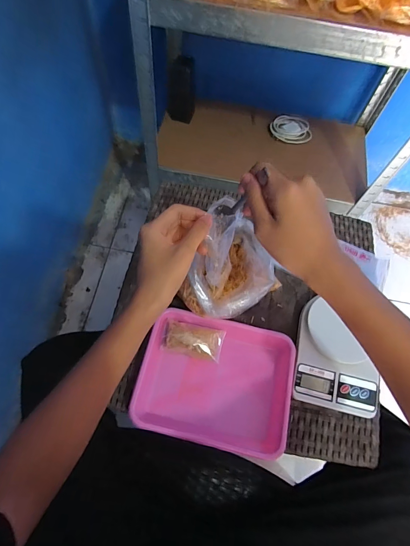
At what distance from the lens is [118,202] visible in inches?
44.55

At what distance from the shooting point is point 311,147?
0.908 m

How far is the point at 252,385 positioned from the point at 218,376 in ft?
0.178

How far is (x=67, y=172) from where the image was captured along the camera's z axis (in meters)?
0.829

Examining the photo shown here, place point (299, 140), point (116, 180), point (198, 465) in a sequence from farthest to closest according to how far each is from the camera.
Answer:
point (116, 180) → point (299, 140) → point (198, 465)

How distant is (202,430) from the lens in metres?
0.468

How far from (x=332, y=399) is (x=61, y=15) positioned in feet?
3.015

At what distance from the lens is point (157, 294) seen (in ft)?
1.120

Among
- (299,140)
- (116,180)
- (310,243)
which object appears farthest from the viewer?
(116,180)

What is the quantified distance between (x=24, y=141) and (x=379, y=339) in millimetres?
721

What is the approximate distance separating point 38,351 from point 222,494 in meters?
0.395

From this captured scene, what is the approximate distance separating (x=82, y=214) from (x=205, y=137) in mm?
432

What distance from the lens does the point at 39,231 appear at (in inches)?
29.97

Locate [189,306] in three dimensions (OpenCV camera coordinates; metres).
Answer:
(-0.024, 0.051, 0.485)

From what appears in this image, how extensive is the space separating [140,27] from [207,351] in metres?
0.564

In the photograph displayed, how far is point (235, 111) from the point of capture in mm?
935

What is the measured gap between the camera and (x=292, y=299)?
567mm

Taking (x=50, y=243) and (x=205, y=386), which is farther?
(x=50, y=243)

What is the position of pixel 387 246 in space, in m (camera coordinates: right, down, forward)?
(0.637, -0.094, 1.133)

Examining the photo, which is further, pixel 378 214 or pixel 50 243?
pixel 378 214

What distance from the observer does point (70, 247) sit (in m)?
0.932

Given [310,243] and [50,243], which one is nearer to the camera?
[310,243]

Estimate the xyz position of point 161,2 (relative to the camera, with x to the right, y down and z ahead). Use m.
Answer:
(-0.070, -0.437, 0.515)
